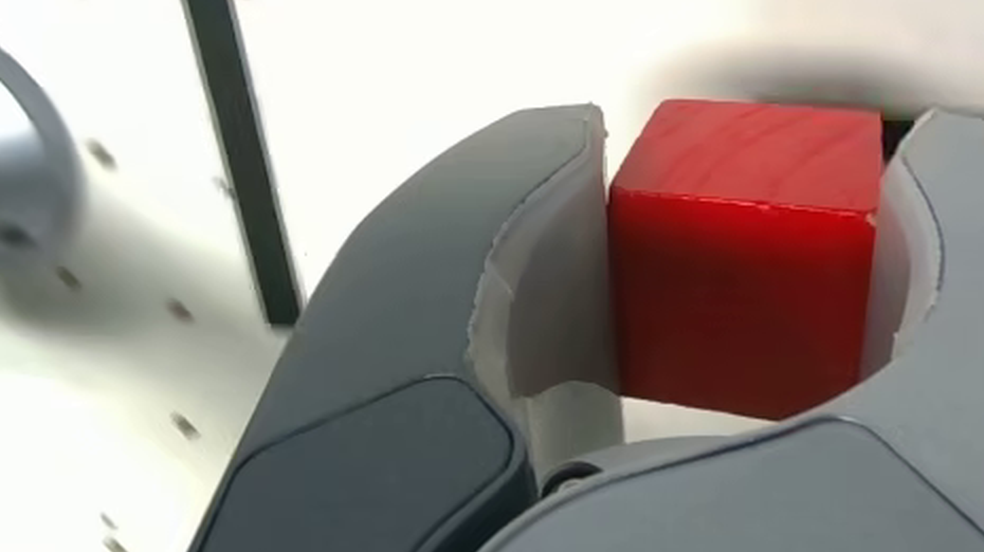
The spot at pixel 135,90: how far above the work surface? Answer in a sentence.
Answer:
Its height is 0.0 cm.
